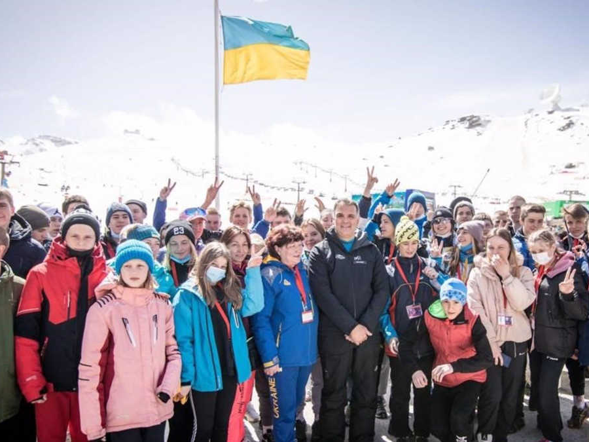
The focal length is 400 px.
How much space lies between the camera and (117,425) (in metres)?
2.85

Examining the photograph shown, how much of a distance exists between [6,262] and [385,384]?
4.16 m

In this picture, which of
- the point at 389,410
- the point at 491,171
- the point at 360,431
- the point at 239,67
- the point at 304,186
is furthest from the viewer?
the point at 491,171

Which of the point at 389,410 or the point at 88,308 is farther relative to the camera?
the point at 389,410

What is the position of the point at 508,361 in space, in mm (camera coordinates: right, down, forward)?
(2111, 1379, 3765)

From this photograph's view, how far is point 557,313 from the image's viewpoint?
3.78 meters

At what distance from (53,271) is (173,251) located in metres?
1.03

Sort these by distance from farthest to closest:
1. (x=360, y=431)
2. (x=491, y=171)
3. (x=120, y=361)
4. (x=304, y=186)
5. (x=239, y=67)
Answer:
(x=491, y=171), (x=304, y=186), (x=239, y=67), (x=360, y=431), (x=120, y=361)

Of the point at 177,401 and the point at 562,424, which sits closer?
the point at 177,401

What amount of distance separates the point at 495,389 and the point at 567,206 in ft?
9.21

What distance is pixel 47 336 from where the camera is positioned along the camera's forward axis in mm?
3016

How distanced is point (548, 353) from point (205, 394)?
3305 millimetres

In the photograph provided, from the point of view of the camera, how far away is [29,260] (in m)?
3.71

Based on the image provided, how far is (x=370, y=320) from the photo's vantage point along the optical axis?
3860 millimetres

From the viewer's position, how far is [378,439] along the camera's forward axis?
4.06m

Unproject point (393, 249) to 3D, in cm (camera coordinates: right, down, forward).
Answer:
(123, 36, 482)

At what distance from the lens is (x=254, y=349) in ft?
12.3

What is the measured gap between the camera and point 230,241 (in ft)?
13.1

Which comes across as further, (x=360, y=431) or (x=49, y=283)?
(x=360, y=431)

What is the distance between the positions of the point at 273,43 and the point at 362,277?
6837 mm

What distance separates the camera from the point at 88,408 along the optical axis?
2.76 metres

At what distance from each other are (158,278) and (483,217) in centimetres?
468

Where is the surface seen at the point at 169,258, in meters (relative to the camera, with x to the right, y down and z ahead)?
(-1.20, 0.37, 3.93)
